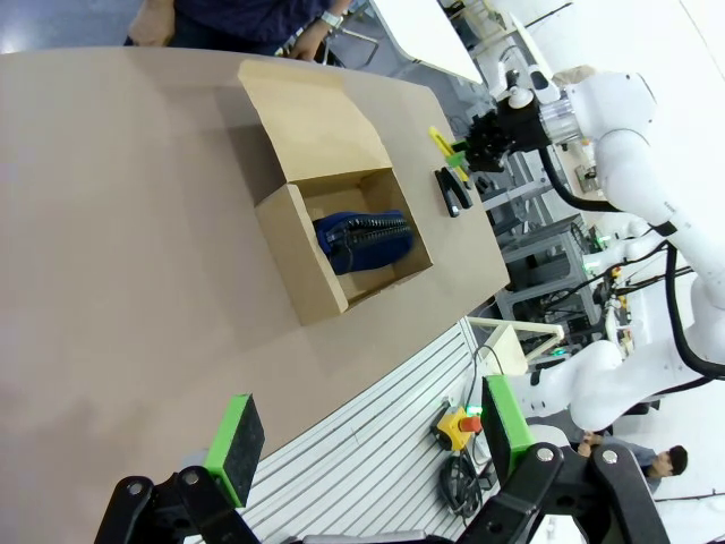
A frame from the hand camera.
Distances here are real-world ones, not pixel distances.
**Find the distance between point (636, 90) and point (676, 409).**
approx. 315.9 cm

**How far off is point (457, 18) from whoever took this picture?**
approx. 358.7 cm

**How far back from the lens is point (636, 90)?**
approx. 44.7 cm

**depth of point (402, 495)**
approx. 78.6 cm

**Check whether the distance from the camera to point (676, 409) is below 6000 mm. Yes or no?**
yes

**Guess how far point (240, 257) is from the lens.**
approx. 52.6 cm

